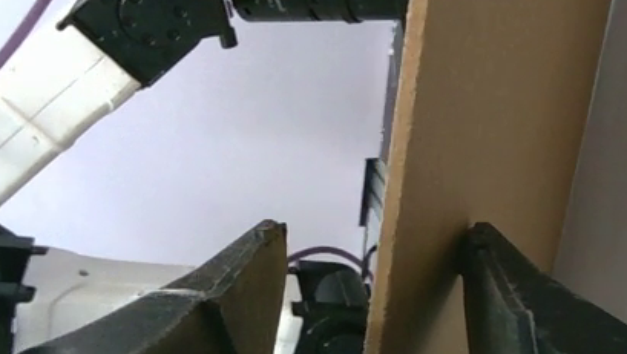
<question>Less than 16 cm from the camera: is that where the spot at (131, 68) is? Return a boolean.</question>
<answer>False</answer>
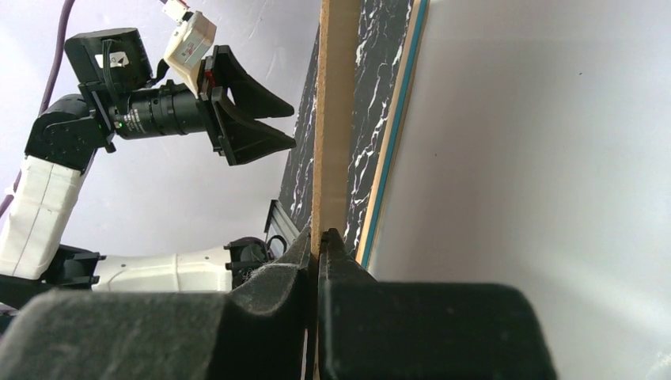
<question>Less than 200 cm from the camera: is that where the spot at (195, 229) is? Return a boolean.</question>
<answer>True</answer>
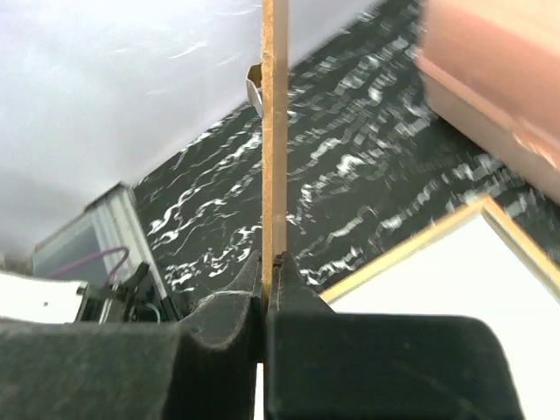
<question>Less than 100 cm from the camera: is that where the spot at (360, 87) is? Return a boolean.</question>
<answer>True</answer>
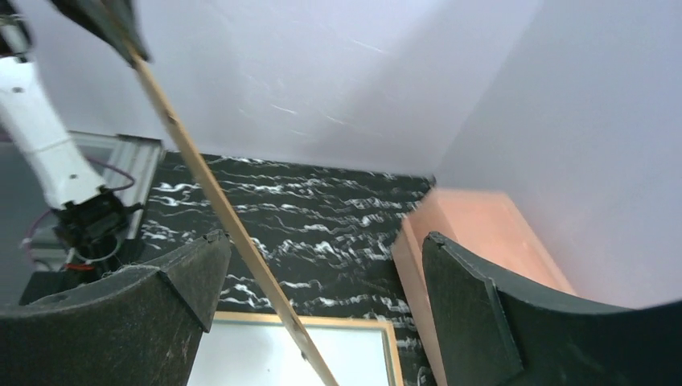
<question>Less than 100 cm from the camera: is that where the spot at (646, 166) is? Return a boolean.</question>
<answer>True</answer>
